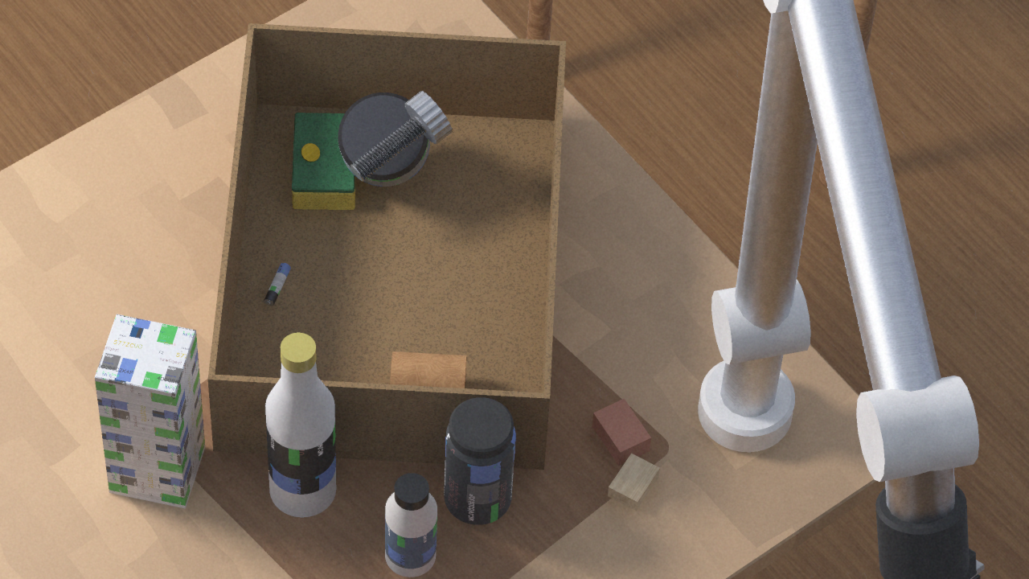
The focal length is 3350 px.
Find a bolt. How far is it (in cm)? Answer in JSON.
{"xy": [418, 125], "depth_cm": 310.3}
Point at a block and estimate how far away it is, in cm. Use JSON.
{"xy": [621, 431], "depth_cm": 302.9}
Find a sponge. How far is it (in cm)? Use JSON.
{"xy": [324, 173], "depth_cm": 316.3}
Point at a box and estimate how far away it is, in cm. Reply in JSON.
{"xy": [150, 410], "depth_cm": 286.7}
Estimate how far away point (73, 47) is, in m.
4.09
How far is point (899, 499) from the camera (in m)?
2.45
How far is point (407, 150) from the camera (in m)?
3.13
